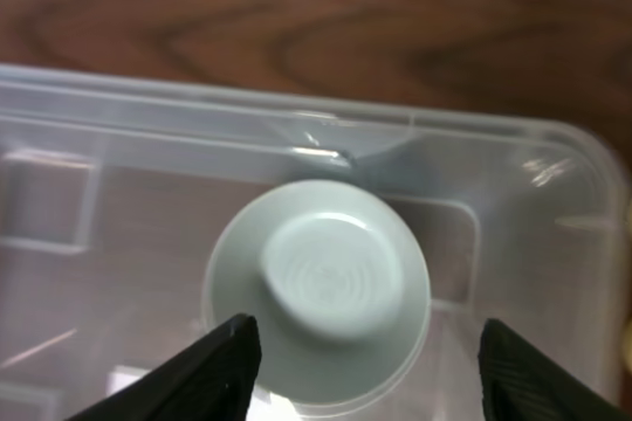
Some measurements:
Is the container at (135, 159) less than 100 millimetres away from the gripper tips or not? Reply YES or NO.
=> NO
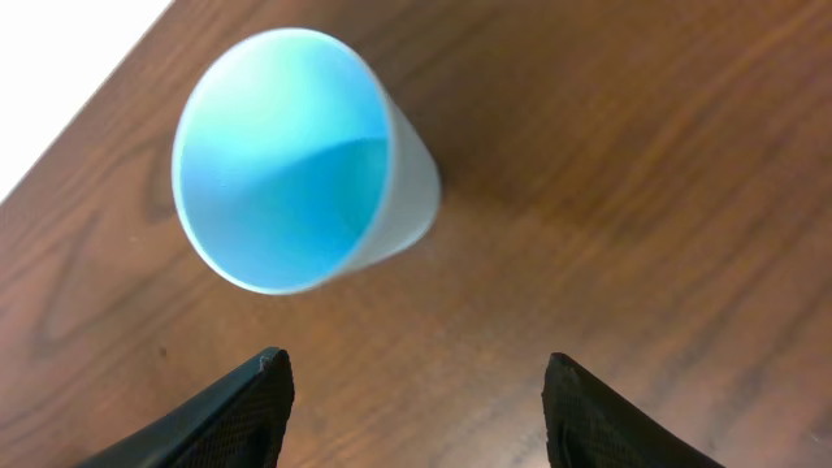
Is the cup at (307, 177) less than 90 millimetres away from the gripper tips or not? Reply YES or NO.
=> NO
